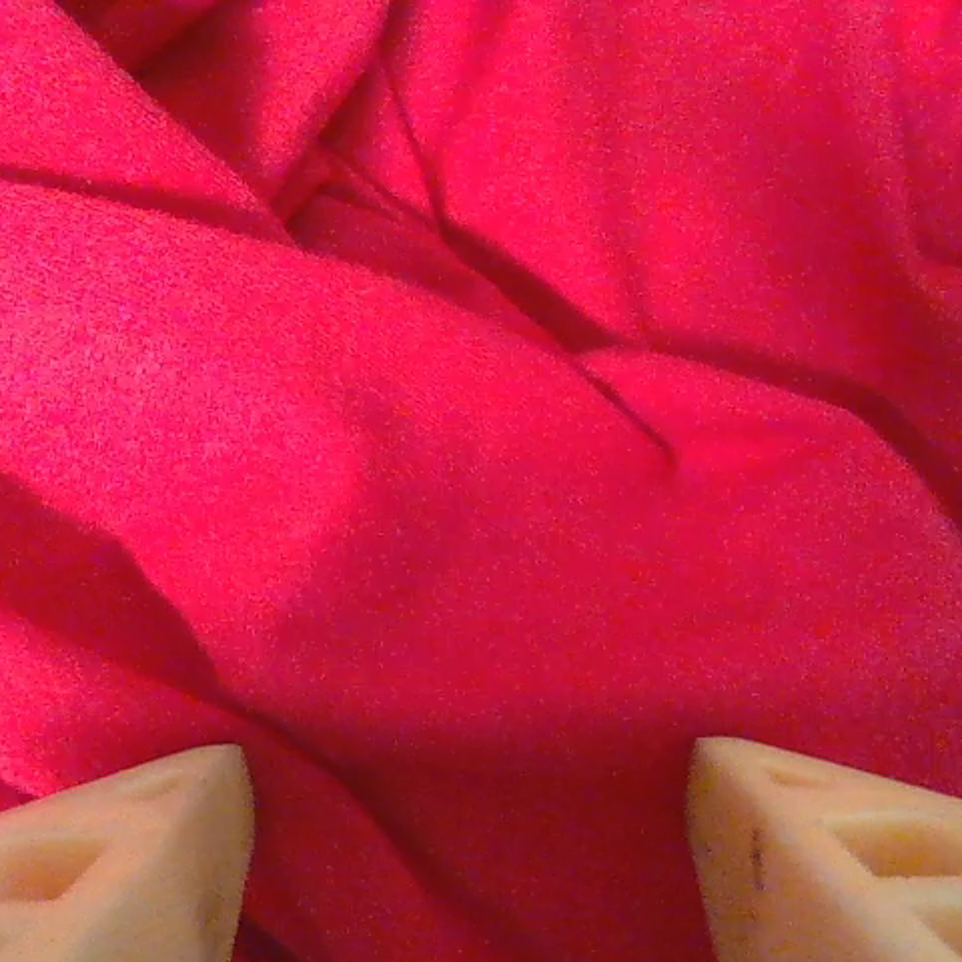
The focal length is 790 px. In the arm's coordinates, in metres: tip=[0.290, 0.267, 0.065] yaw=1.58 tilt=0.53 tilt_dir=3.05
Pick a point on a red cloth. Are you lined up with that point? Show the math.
Red cloth: pixel (710, 419)
Going straight down, the gripper lands at: (467, 764)
Offset right in the image ≈ 0.038 m
Offset up in the image ≈ 0.046 m
Image right, in the arm's axes = (cos(yaw), sin(yaw)) = (cos(1.58), sin(1.58)) = (-0.009, 1.000)
Image up, in the arm's axes = (-sin(yaw), cos(yaw)) = (-1.000, -0.009)
Move = offset right · image right + offset up · image up = 0.038 · (-0.009, 1.000) + 0.046 · (-1.000, -0.009) = (-0.046, 0.038) m
Target = tip + move = (0.290, 0.267) + (-0.046, 0.038) = (0.244, 0.305) m
Length of the move = √((-0.046)² + 0.038²) = 0.060 m
Lined up (within 0.02 m)? 0.060 ≥ 0.02, so no
